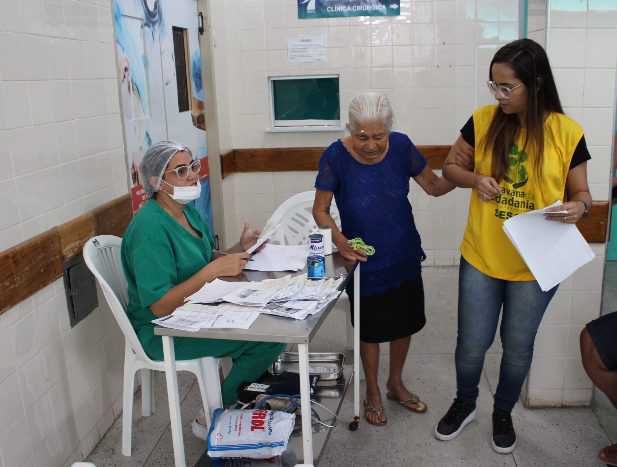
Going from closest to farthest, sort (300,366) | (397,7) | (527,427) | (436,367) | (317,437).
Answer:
(300,366)
(317,437)
(527,427)
(436,367)
(397,7)

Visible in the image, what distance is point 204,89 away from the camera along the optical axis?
4.10 meters

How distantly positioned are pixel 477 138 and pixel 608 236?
0.87 m

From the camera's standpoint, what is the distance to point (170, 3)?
11.4ft

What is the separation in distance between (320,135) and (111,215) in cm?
232

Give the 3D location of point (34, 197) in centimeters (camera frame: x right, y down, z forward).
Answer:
(-101, -13, 200)

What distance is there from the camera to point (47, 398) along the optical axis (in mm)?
2068

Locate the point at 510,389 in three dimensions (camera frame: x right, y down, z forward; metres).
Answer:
(0.84, 0.65, 2.26)

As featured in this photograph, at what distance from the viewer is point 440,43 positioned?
4.23 metres

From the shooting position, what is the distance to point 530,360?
2.21 meters

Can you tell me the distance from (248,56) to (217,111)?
58 centimetres

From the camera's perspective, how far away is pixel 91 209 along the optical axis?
2.42m

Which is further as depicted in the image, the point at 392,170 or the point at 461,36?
the point at 461,36

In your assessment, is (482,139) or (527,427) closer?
(482,139)

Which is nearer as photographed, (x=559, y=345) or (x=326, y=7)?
(x=559, y=345)

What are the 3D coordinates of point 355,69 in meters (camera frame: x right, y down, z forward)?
(0.38, -1.30, 4.33)

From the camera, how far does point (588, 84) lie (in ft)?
7.51

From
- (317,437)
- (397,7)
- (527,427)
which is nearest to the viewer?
(317,437)

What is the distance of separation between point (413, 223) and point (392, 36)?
234cm

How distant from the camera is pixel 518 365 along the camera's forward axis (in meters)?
2.20

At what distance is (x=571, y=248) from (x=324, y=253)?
3.04 ft

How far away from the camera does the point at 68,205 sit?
223 cm

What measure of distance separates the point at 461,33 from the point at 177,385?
11.7 feet
